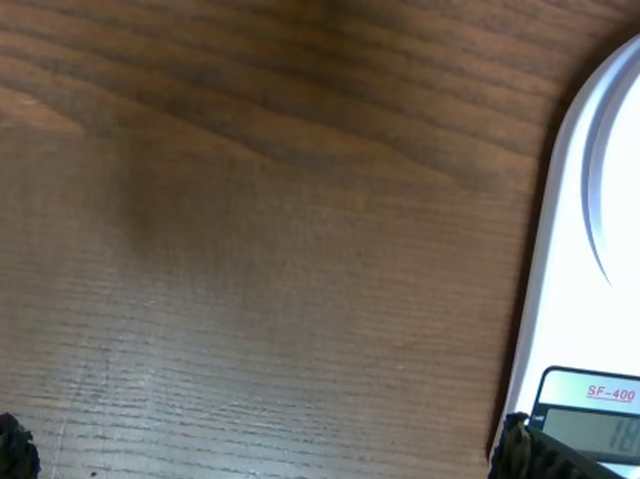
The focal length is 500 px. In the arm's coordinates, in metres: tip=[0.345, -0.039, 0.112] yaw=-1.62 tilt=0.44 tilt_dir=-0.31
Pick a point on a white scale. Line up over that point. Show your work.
White scale: at (636, 373)
Going straight down, the gripper lands at: (233, 345)
Error right in the picture ≈ 0.172 m
Error up in the picture ≈ -0.011 m
Picture right, in the arm's axes = (cos(yaw), sin(yaw)) = (cos(-1.62), sin(-1.62)) = (-0.049, -0.999)
Picture up, in the arm's axes = (-sin(yaw), cos(yaw)) = (0.999, -0.049)
Move = error right × picture right + error up × picture up = 0.172 × (-0.049, -0.999) + (-0.011) × (0.999, -0.049) = (-0.019, -0.171) m
New position = tip + move = (0.345, -0.039) + (-0.019, -0.171) = (0.326, -0.210) m
Distance to move = √((-0.019)² + (-0.171)²) = 0.172 m
Lined up to begin with (within 0.02 m)? 0.172 ≥ 0.02, so no
